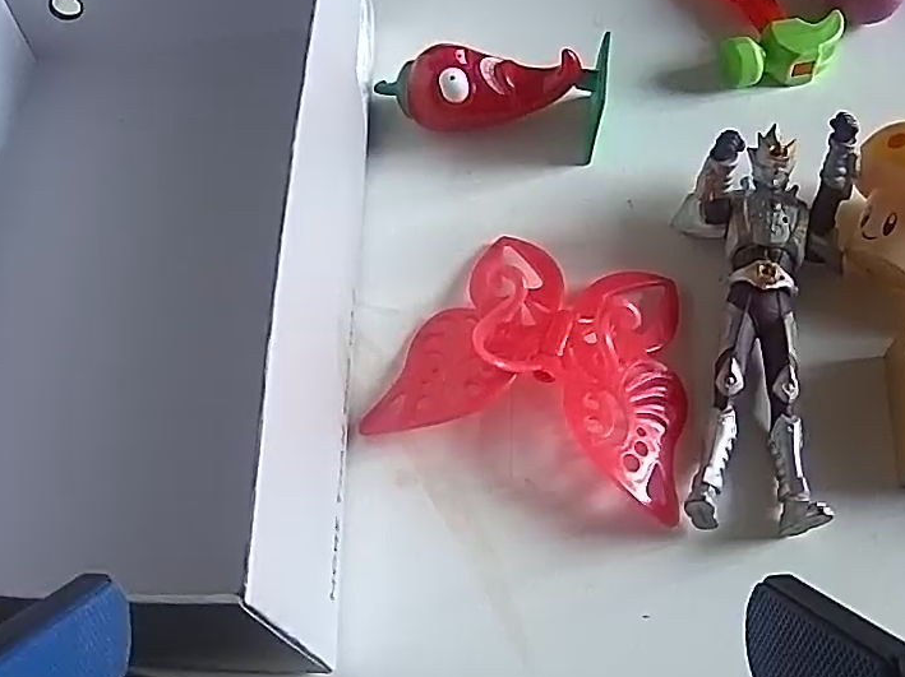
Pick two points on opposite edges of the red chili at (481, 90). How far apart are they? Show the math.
Actual size ≈ 7.6 cm
Edges: (397, 85), (566, 95)
Size in pixels = √((566 - 397)² + (95 - 85)²) = 169 px
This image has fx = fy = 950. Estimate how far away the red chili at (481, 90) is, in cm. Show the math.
Depth = focal length × actual size / size in pixels = 950 × 7.6 / 169 = 42.7 cm
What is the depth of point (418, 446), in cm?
37.2
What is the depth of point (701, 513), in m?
0.333
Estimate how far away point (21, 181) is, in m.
0.447
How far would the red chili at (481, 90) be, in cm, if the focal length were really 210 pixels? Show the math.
Depth = focal length × actual size / size in pixels = 210 × 7.6 / 169 = 9.4 cm
